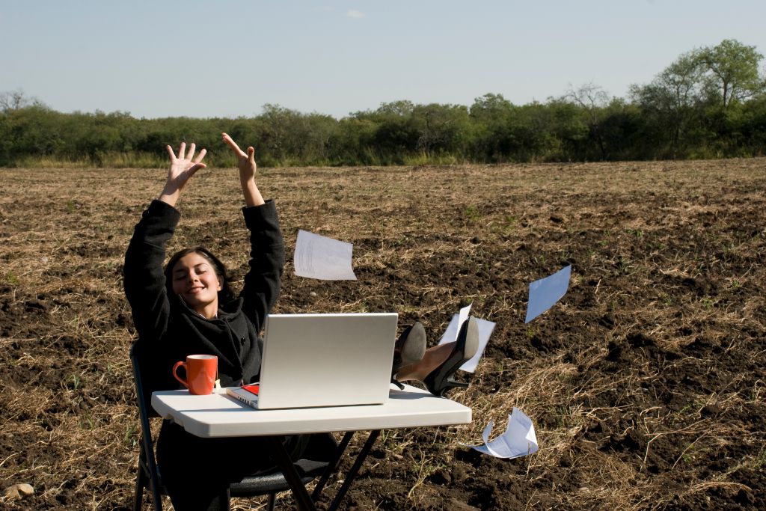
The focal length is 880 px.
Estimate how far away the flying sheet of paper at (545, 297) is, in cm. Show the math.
Edge pixels: (569, 265), (525, 322)
Real size ≈ 25.1 cm
Size in pixels = √((569 − 525)² + (322 − 265)²) = 72 px
Distance = focal length × real size ÷ size in pixels = 880 × 25.1 ÷ 72 = 306.8 cm
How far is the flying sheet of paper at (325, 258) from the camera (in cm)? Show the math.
Edge pixels: (293, 255), (352, 255)
Real size ≈ 19.3 cm
Size in pixels = 352 − 293 = 59 px
Distance = focal length × real size ÷ size in pixels = 880 × 19.3 ÷ 59 = 287.9 cm
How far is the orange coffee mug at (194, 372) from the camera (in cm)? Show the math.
Edge pixels: (172, 372), (217, 372)
Real size ≈ 13.1 cm
Size in pixels = 217 − 172 = 45 px
Distance = focal length × real size ÷ size in pixels = 880 × 13.1 ÷ 45 = 256.2 cm
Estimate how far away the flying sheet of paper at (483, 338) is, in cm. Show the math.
Edge pixels: (483, 318), (460, 370)
Real size ≈ 20.5 cm
Size in pixels = √((483 − 460)² + (370 − 318)²) = 57 px
Distance = focal length × real size ÷ size in pixels = 880 × 20.5 ÷ 57 = 316.5 cm
